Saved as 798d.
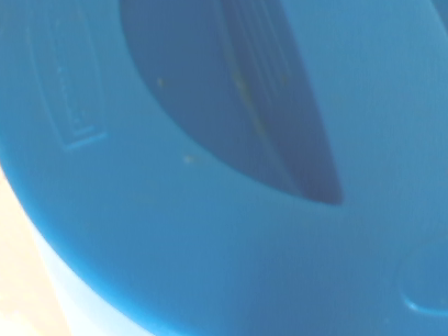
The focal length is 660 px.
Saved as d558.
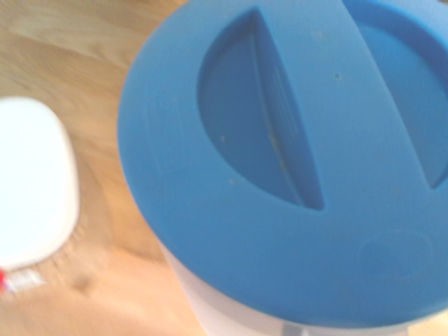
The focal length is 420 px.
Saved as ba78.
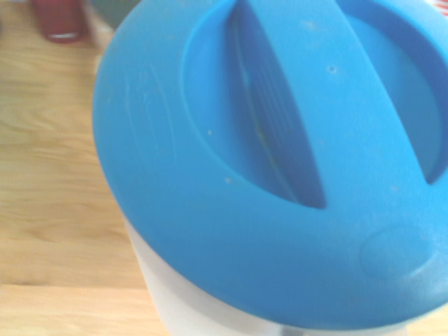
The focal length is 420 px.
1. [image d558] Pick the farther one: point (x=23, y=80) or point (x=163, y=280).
point (x=23, y=80)
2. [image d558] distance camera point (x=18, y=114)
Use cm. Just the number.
31
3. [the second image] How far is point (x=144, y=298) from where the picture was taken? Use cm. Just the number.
40
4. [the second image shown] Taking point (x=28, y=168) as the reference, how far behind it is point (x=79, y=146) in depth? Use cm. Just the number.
17
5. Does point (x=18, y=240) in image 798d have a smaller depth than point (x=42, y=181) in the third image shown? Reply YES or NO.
YES
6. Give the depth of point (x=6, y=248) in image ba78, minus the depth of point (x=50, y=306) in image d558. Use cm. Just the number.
8
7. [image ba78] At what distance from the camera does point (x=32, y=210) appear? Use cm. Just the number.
50
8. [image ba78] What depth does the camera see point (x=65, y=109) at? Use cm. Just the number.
57
